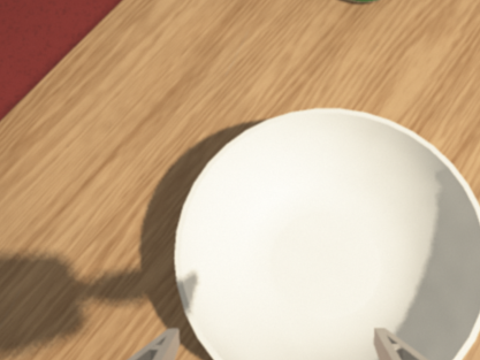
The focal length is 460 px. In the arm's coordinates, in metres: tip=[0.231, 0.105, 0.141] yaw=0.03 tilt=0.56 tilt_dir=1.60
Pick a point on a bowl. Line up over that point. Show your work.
Bowl: at (330, 258)
Spot straight below the gripper: (277, 352)
Gap right in the image ≈ 0.034 m
Gap up in the image ≈ 0.057 m
Image right, in the arm's axes = (cos(yaw), sin(yaw)) = (cos(0.03), sin(0.03)) = (1.000, 0.030)
Image up, in the arm's axes = (-sin(yaw), cos(yaw)) = (-0.030, 1.000)
Move = gap right · image right + gap up · image up = 0.034 · (1.000, 0.030) + 0.057 · (-0.030, 1.000) = (0.032, 0.058) m
New position = tip + move = (0.231, 0.105) + (0.032, 0.058) = (0.263, 0.163) m
Length of the move = √(0.032² + 0.058²) = 0.066 m
Lined up to begin with (within 0.02 m)? 0.066 ≥ 0.02, so no
